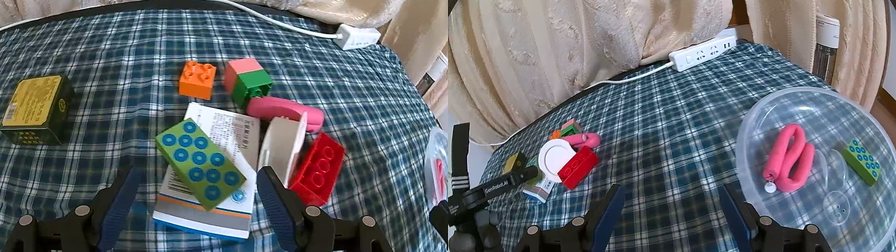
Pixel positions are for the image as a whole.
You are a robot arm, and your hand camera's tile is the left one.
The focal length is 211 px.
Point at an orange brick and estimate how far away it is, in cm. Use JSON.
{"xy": [197, 79], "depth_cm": 20.1}
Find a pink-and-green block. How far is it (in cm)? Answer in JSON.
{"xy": [249, 81], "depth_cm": 18.8}
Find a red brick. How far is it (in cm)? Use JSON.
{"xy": [318, 169], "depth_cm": 14.7}
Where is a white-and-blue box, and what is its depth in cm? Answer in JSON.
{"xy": [215, 212], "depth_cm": 12.4}
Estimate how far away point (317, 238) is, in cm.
5.6
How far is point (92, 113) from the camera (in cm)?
18.9
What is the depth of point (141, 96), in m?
0.20
